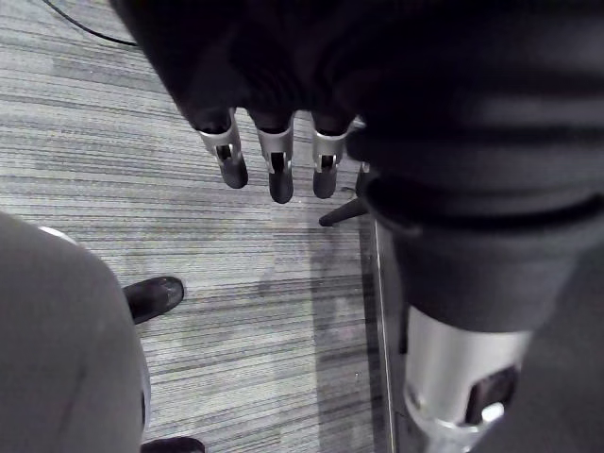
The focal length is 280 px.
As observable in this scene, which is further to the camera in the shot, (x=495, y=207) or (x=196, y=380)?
(x=196, y=380)

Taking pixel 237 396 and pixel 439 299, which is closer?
pixel 439 299

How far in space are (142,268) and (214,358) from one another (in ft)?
0.718

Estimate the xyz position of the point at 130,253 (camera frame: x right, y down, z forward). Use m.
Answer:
(-0.322, 0.030, 0.514)

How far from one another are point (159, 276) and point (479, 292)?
0.565 meters

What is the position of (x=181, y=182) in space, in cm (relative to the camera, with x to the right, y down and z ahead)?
(-25.0, -10.6, 55.7)

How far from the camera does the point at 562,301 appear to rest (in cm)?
25.2

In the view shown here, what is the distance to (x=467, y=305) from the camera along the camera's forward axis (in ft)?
0.228

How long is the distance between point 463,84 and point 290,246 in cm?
59.7

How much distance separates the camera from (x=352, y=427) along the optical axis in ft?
2.204

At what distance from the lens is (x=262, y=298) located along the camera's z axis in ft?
1.981

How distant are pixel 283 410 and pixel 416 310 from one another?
631 millimetres

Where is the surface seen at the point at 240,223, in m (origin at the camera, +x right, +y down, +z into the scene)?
(-0.146, -0.028, 0.596)

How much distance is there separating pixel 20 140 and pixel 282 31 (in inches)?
25.14

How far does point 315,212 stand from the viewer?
672 millimetres

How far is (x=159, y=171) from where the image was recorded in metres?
0.543

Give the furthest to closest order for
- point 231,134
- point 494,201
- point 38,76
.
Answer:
1. point 38,76
2. point 231,134
3. point 494,201

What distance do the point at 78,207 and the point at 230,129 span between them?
506 mm

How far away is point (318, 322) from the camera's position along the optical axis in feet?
2.147

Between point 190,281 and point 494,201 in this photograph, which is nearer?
point 494,201

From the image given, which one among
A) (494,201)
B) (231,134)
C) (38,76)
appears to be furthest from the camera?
(38,76)

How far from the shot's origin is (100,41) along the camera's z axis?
1.729 feet

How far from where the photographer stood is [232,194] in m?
0.594
